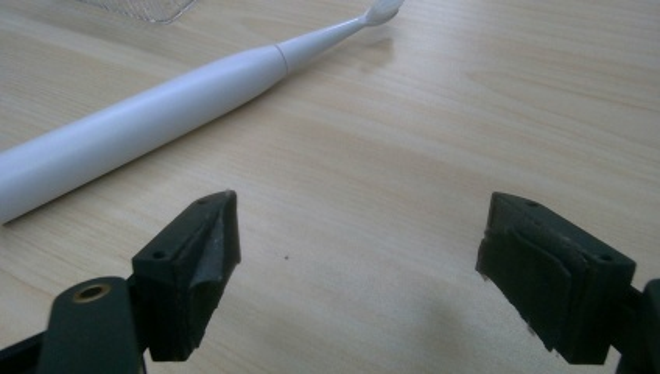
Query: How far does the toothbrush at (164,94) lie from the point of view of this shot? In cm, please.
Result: about 15.5 centimeters
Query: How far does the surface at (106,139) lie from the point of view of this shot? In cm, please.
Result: about 14.7 centimeters
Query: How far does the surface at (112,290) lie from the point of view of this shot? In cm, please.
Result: about 6.2 centimeters
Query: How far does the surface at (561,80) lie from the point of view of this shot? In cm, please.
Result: about 18.3 centimeters
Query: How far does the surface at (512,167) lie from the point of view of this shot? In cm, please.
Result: about 15.5 centimeters
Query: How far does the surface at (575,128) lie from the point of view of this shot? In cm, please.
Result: about 16.6 centimeters
